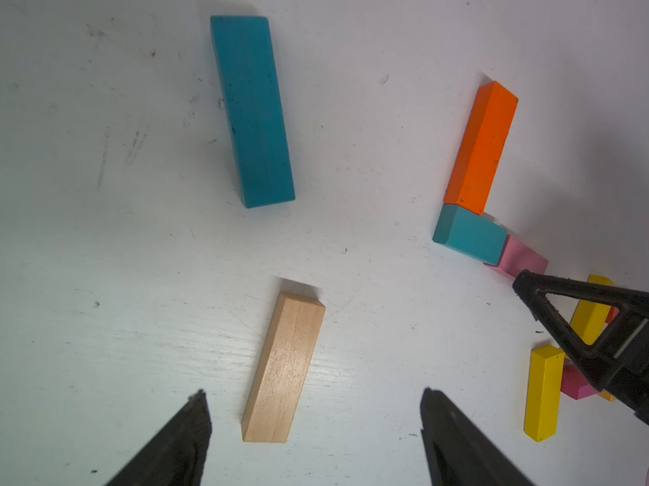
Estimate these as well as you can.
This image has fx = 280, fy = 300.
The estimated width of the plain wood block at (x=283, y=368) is 3 centimeters.
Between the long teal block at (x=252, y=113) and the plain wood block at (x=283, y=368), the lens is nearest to the long teal block.
